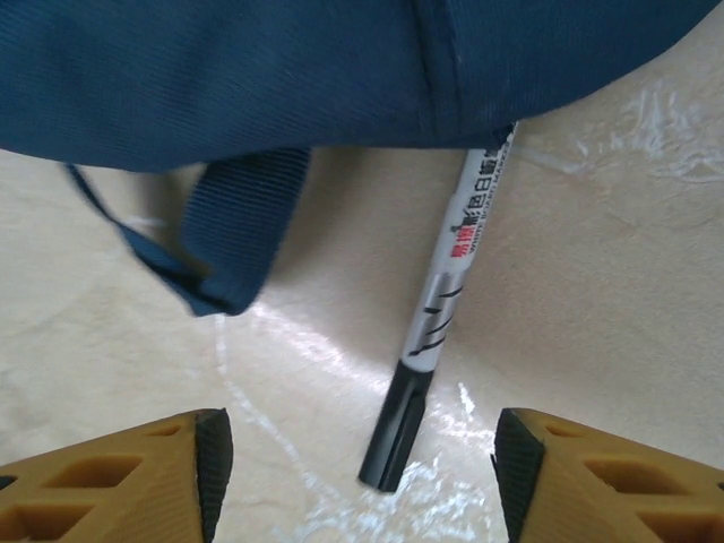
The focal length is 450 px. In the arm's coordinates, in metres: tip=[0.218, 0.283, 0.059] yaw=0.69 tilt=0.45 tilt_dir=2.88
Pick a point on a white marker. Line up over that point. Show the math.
White marker: at (446, 306)
Going straight down, the gripper lands at: (394, 377)
Error right in the picture ≈ 0.014 m
Error up in the picture ≈ 0.021 m
Picture right, in the arm's axes = (cos(yaw), sin(yaw)) = (cos(0.69), sin(0.69)) = (0.771, 0.637)
Picture up, in the arm's axes = (-sin(yaw), cos(yaw)) = (-0.637, 0.771)
Move = error right * picture right + error up * picture up = 0.014 * (0.771, 0.637) + 0.021 * (-0.637, 0.771) = (-0.003, 0.025) m
Target = tip + move = (0.218, 0.283) + (-0.003, 0.025) = (0.215, 0.308) m
Length of the move = sqrt((-0.003)^2 + 0.025^2) = 0.025 m
Lined up to begin with (within 0.02 m)? 0.025 >= 0.02, so no
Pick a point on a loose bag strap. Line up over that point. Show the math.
Loose bag strap: at (232, 239)
Going straight down, the gripper lands at: (394, 377)
Error right in the picture ≈ -0.036 m
Error up in the picture ≈ 0.039 m
Picture right, in the arm's axes = (cos(yaw), sin(yaw)) = (cos(0.69), sin(0.69)) = (0.771, 0.637)
Picture up, in the arm's axes = (-sin(yaw), cos(yaw)) = (-0.637, 0.771)
Move = error right * picture right + error up * picture up = -0.036 * (0.771, 0.637) + 0.039 * (-0.637, 0.771) = (-0.053, 0.007) m
Target = tip + move = (0.218, 0.283) + (-0.053, 0.007) = (0.165, 0.290) m
Length of the move = sqrt((-0.053)^2 + 0.007^2) = 0.053 m
Lined up to begin with (within 0.02 m)? 0.053 >= 0.02, so no
